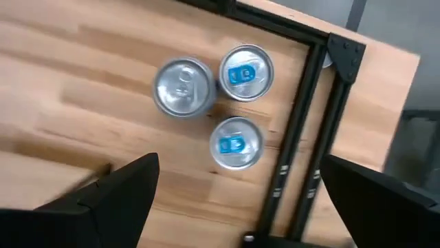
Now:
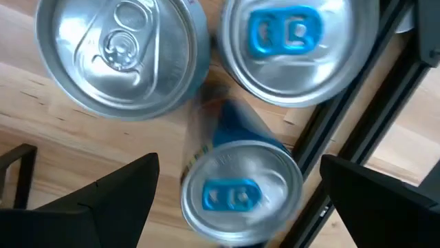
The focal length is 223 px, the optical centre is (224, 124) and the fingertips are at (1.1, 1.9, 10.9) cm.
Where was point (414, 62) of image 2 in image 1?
[340, 83]
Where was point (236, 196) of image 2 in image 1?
[234, 144]
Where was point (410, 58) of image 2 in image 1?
[337, 81]
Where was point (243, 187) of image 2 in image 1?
[236, 139]
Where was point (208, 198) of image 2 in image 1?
[222, 147]
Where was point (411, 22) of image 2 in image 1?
[330, 60]
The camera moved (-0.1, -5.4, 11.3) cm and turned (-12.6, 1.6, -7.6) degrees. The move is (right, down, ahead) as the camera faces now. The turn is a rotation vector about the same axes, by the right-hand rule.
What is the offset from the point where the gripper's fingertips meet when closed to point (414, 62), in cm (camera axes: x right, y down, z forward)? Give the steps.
Match in image 1: (340, 83)
Lens distortion: small
Without the rotation = (340, 83) rotated by (12.6, -1.6, 7.6) degrees = (347, 47)
Parallax in x = 347 - 414 = -67 px
Pixels from centre = 347 - 224 = 123 px
Depth = (focal length * move right - pixels from centre * move ahead) / parallax = (223 * (-0.1) - 123 * 11.3) / (-67) = (-22.3 - 1389.9) / (-67) = -1412.2 / (-67) = 21.1 cm
Right of the camera ~ 18.2 cm
Down from the camera ~ -5.9 cm
Offset = (right, down, depth) - fingertips = (18.2, -5.9, 21.1) - (1.1, 1.9, 10.9) = (17.1, -7.8, 10.2) cm
If I closed now, would that point be between the fingertips? no
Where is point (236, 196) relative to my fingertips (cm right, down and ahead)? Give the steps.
Match in image 1: (234, 144)
Lens distortion: small
Without the rotation = (234, 144) rotated by (12.6, -1.6, 7.6) degrees = (228, 96)
Parallax in y = 96 - 196 = -100 px
Pixels from centre = 96 - 124 = -28 px
Depth = (focal length * move down - pixels from centre * move ahead) / parallax = (223 * (-5.4) - (-28) * 11.3) / (-100) = (-1204.2 - (-316.4)) / (-100) = -887.8 / (-100) = 8.9 cm
Right of the camera = (x - centre x) * depth / focal length = (236 - 224) * 8.9 / 223 = 0.5 cm
Down from the camera = (y - centre y) * depth / focal length = (196 - 124) * 8.9 / 223 = 2.9 cm
Offset = (right, down, depth) - fingertips = (0.5, 2.9, 8.9) - (1.1, 1.9, 10.9) = (-0.6, 1.0, -2.0) cm
If I closed now, would that point be between the fingertips? yes
